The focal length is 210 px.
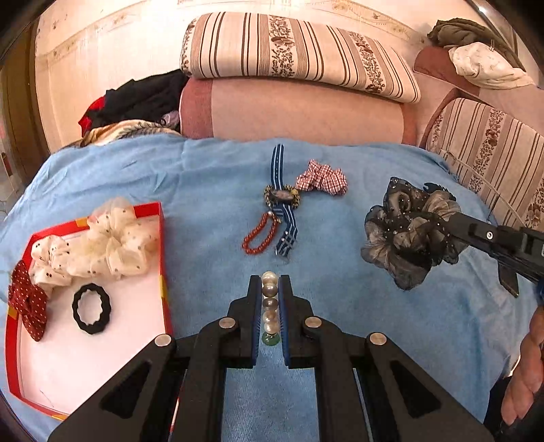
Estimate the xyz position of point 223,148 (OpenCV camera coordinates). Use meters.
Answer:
(-0.110, -0.184, 0.453)

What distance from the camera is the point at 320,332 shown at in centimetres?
7.1

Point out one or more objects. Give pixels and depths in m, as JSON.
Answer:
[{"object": "white floor", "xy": [136, 314], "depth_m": 0.162}, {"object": "blue cloth", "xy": [211, 190], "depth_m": 0.325}]

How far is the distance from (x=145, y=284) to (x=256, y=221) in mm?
164

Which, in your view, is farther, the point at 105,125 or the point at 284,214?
the point at 105,125

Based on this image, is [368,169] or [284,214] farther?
[368,169]

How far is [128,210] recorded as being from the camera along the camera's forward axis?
21.8 centimetres

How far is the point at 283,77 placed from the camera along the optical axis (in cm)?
46.1

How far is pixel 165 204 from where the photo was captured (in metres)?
0.295

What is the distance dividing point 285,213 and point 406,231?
0.171 m

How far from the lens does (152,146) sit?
1.435 ft

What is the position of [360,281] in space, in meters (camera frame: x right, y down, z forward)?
(0.106, 0.063, 0.226)

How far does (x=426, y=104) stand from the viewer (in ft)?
1.734

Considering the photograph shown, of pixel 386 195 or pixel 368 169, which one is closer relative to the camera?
pixel 386 195

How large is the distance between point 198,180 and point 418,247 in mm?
332

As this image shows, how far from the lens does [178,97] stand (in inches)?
20.15

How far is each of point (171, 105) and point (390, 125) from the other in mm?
710

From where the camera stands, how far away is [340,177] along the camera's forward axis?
32.5 cm
